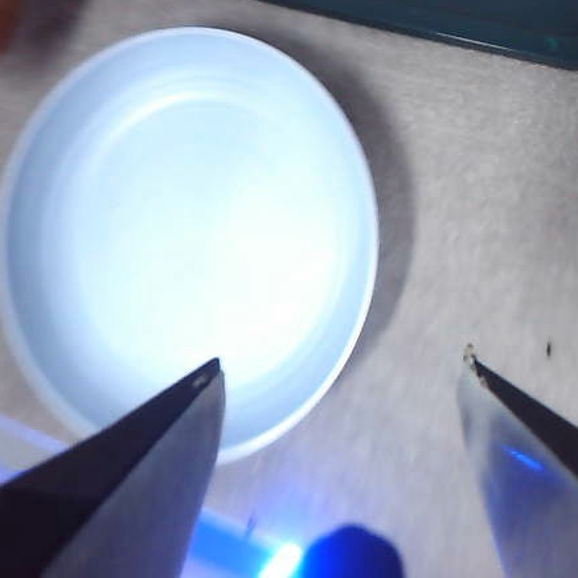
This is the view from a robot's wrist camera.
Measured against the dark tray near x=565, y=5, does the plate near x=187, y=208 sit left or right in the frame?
Left

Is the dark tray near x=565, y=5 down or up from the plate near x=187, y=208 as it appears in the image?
Up

